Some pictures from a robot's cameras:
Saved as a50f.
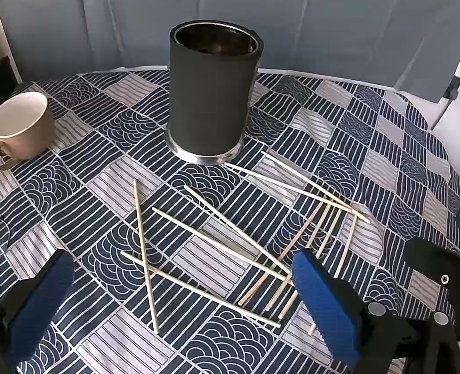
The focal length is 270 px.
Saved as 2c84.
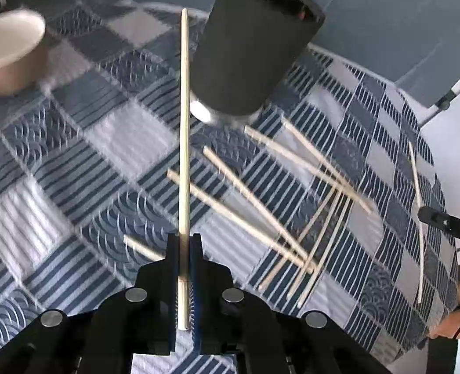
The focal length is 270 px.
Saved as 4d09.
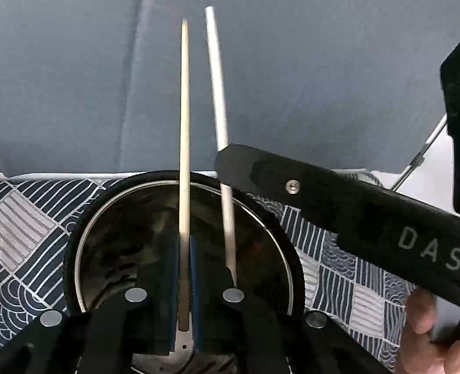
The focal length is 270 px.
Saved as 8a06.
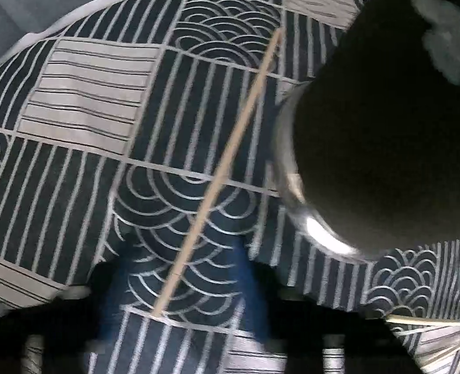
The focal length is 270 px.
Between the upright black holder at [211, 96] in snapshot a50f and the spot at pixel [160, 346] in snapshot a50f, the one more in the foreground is the spot at pixel [160, 346] in snapshot a50f.
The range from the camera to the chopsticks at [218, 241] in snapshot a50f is 0.31 m.
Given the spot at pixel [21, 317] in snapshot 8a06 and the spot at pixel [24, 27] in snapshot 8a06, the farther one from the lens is the spot at pixel [24, 27] in snapshot 8a06.
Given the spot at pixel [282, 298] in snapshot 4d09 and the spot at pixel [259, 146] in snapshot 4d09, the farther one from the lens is the spot at pixel [259, 146] in snapshot 4d09.
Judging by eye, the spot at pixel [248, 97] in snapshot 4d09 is 0.29 m from the camera.
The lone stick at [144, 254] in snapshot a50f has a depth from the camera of 0.28 m.
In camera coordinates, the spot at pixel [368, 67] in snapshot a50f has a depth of 0.55 m.
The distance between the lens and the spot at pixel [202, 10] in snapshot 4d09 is 0.19 m.
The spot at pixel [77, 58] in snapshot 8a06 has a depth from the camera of 0.14 m.
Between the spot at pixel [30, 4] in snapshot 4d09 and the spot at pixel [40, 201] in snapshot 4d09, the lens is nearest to the spot at pixel [30, 4] in snapshot 4d09.
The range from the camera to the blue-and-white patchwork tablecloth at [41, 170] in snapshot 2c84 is 0.22 m.
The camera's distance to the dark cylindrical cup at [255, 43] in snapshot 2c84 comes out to 0.22 m.
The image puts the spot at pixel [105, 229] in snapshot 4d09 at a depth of 0.11 m.
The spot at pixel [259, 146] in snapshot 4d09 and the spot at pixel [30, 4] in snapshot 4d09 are 0.32 m apart.
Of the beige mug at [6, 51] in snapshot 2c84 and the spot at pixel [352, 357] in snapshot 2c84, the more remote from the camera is the beige mug at [6, 51] in snapshot 2c84.
